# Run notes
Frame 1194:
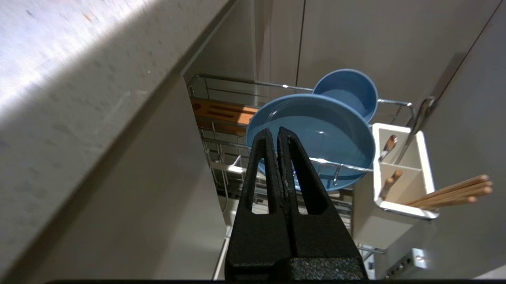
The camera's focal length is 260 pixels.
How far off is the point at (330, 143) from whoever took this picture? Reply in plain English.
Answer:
Maybe 440 mm.
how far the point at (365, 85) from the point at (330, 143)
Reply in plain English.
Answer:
Just about 139 mm.
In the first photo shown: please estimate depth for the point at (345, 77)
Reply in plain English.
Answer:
490 mm or so.
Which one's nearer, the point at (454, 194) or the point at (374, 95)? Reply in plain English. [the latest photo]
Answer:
It's the point at (454, 194).
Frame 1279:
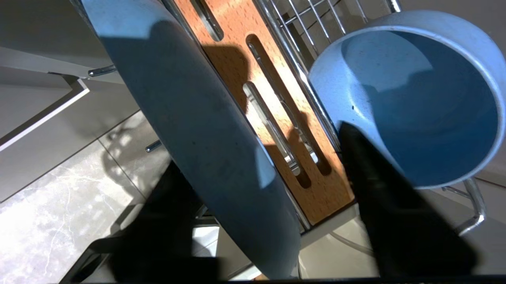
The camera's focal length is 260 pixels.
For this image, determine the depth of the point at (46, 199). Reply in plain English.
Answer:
Estimated at 801 mm.
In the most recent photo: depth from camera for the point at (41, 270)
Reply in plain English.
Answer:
It's 814 mm away.
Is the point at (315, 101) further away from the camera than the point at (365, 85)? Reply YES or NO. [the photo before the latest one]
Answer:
NO
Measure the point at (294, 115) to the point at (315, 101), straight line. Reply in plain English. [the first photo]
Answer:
The distance is about 45 mm.
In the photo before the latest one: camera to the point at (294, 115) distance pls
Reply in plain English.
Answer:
Depth: 431 mm.
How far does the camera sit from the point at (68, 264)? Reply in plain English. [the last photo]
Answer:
The depth is 812 mm.
